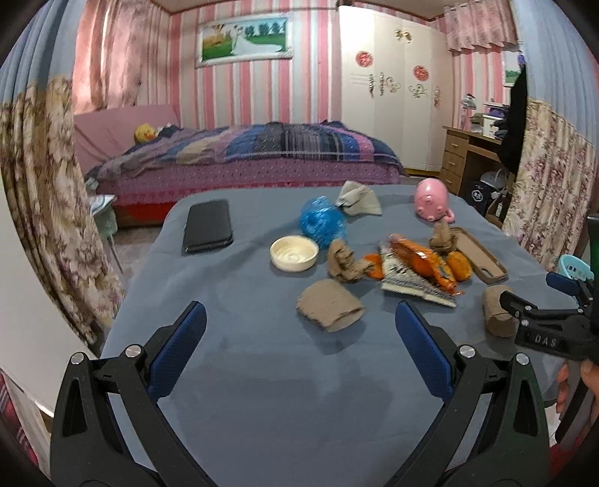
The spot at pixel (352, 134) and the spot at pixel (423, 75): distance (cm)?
About 186.0 cm.

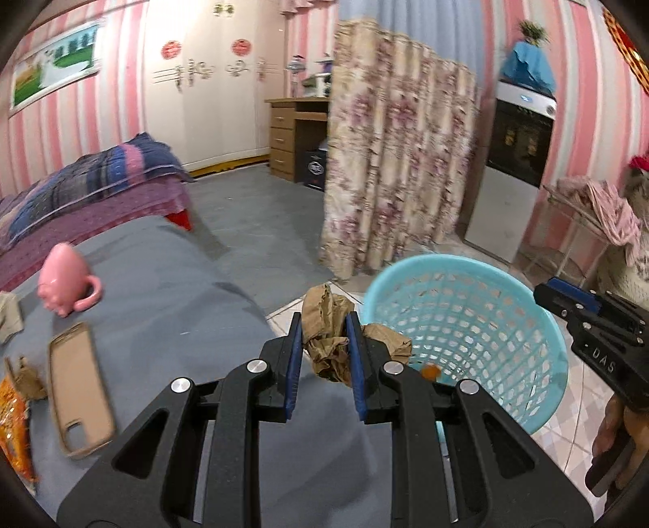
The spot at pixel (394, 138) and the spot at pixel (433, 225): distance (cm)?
About 56.6 cm.

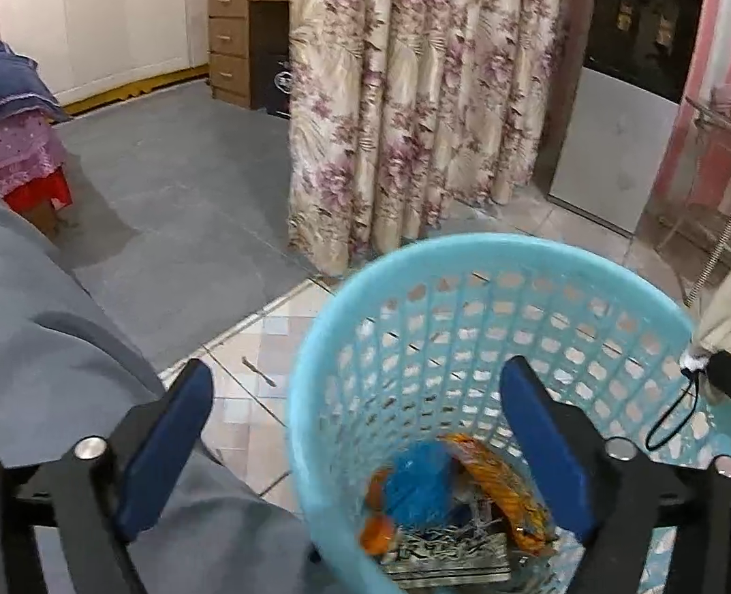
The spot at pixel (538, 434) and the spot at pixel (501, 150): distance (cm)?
About 113.2 cm.

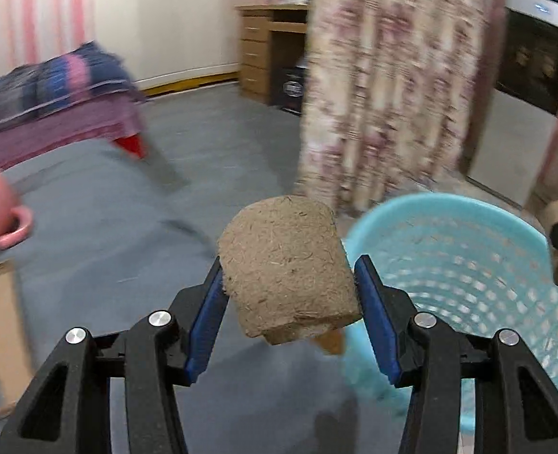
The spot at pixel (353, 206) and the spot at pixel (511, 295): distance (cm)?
About 75.6 cm.

